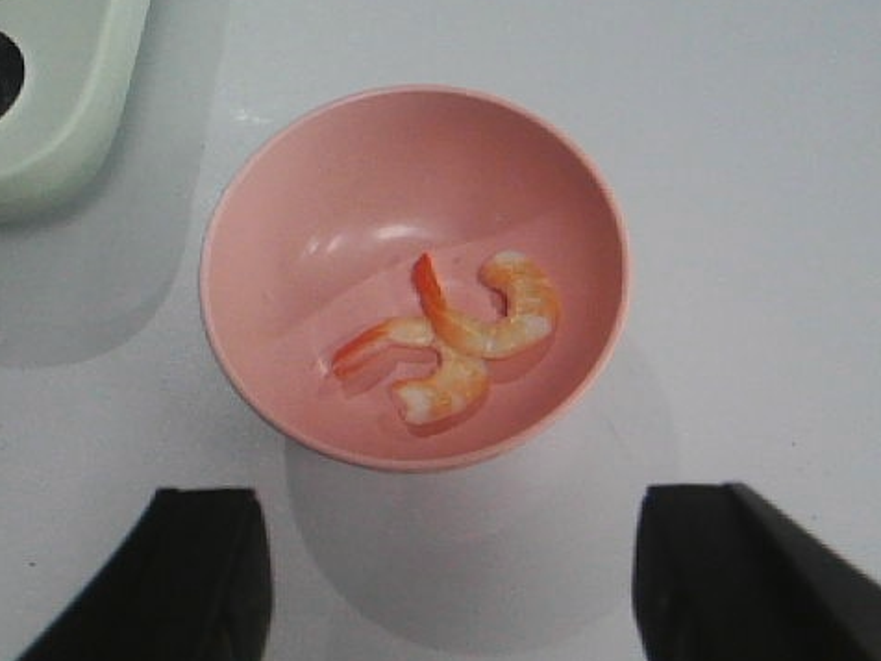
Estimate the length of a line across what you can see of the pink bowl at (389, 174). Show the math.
Real size ≈ 13.2 cm
Edges: (200, 278), (628, 278)
Size in pixels = 628 - 200 = 428 px
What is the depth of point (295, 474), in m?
0.318
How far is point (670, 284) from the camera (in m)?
0.344
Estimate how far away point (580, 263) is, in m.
0.308
